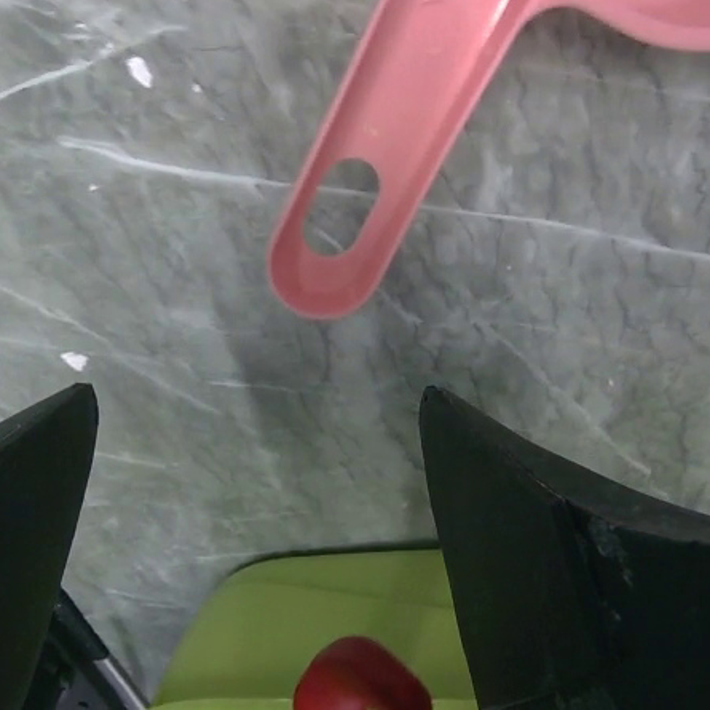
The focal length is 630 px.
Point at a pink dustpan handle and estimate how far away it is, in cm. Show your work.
Position in the image: (458, 0)
Endpoints: (334, 103), (445, 152)
Apparent span = √((445 - 334)² + (152 - 103)²) = 121 px
Physical span ≈ 2.5 cm
Depth = focal length × physical span / apparent span = 630 × 2.5 / 121 = 13.0 cm
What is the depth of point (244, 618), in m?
0.252
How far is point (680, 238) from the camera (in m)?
0.172
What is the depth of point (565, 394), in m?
0.207
